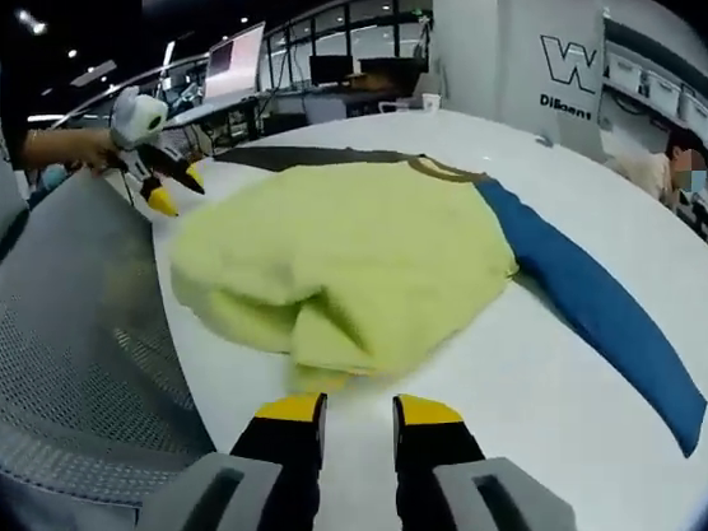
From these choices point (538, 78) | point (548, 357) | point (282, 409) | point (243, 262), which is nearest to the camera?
point (282, 409)

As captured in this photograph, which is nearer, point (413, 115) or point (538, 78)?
point (413, 115)

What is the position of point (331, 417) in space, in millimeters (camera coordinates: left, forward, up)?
(12, 135, -86)

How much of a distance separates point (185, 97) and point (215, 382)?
4.827m

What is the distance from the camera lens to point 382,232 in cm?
26.5

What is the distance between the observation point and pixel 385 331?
0.176 m

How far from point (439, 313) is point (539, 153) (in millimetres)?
678

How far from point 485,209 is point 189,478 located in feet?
1.141

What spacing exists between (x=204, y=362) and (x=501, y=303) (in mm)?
230

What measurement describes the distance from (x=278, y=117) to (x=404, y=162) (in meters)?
2.565

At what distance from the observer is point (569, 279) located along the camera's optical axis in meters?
0.201

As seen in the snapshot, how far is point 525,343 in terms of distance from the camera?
16.2cm

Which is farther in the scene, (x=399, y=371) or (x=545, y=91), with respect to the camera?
(x=545, y=91)

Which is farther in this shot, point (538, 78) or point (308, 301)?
point (538, 78)

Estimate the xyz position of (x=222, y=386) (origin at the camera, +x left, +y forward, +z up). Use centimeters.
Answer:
(8.7, 14.9, -7.9)

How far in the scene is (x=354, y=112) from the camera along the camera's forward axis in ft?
6.860

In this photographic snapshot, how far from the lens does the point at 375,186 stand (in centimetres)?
34.6

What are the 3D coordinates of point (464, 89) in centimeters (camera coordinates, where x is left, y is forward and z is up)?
(-106.2, 203.3, 169.8)

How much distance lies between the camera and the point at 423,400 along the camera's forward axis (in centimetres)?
9.8

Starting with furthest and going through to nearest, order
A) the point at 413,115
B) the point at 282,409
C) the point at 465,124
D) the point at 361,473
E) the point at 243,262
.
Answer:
the point at 413,115 > the point at 465,124 > the point at 243,262 > the point at 361,473 > the point at 282,409

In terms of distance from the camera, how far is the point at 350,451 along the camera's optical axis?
11.9 cm

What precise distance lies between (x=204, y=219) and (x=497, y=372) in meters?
0.361

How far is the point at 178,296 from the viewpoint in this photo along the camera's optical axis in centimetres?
21.2
